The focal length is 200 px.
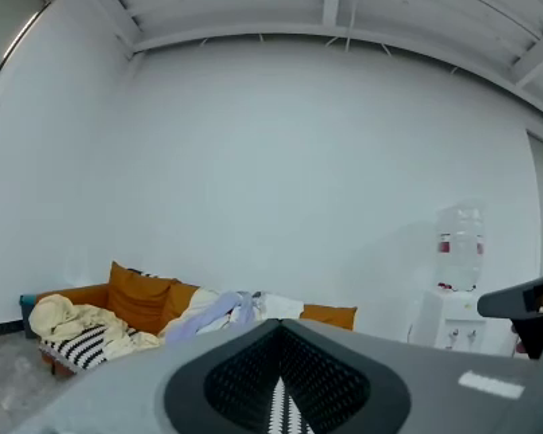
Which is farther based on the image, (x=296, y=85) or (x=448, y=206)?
(x=296, y=85)

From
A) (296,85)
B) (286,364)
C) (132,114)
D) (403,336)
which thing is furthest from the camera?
(132,114)

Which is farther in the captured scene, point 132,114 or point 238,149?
point 132,114

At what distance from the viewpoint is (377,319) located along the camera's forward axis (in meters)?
1.079

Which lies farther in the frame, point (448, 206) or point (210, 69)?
point (210, 69)

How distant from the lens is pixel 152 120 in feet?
4.933

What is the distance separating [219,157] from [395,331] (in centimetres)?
163.2

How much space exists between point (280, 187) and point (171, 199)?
774 millimetres

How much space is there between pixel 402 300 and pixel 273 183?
3.628 ft

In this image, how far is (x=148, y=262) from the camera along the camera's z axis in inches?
51.84

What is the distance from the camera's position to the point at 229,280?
1230mm

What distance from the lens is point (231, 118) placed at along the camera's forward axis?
140.0 centimetres

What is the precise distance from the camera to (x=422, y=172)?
1.165m

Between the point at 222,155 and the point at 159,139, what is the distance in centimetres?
60.0

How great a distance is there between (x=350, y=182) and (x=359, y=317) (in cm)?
84.7

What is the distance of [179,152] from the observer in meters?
1.413

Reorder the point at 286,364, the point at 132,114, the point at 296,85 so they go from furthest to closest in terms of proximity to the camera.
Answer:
the point at 132,114 > the point at 296,85 > the point at 286,364

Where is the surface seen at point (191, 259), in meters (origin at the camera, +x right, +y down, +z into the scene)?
(-0.530, 0.284, 1.280)

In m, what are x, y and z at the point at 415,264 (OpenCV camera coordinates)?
(0.906, 0.295, 1.094)

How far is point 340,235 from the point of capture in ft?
3.888

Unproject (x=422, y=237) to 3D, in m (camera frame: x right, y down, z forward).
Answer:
(0.963, 0.127, 1.111)

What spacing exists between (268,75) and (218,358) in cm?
179.6

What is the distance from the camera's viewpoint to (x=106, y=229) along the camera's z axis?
4.607 ft
